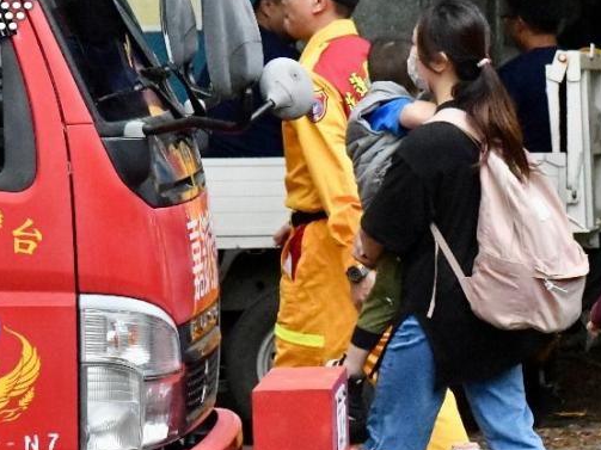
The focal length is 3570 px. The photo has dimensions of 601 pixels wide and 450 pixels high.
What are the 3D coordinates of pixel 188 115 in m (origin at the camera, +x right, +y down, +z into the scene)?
(-0.31, -0.30, 9.78)

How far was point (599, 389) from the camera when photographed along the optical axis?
19.3 m

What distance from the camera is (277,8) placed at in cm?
1529

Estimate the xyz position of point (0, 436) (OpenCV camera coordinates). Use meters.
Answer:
(-0.76, 0.54, 9.08)

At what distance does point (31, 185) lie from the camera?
29.7 feet

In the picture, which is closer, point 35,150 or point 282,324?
point 35,150

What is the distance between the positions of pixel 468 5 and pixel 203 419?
167cm

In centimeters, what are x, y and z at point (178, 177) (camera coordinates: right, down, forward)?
(-34, -13, 988)

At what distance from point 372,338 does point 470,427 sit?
644cm

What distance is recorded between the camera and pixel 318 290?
12.6 meters

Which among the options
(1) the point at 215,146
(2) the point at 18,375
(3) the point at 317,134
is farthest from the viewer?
(1) the point at 215,146

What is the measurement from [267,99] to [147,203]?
0.67 metres

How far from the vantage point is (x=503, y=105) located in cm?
1091

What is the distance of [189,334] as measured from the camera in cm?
976

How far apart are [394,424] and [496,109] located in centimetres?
101

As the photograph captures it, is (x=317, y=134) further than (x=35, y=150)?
Yes

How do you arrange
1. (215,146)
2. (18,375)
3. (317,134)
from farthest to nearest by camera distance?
(215,146)
(317,134)
(18,375)

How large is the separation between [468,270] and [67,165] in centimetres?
208

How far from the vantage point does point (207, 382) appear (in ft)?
33.9

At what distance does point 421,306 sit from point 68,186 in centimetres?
203

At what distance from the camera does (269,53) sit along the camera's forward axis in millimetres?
15740

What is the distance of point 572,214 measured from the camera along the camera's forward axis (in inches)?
650

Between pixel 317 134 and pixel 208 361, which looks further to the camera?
pixel 317 134
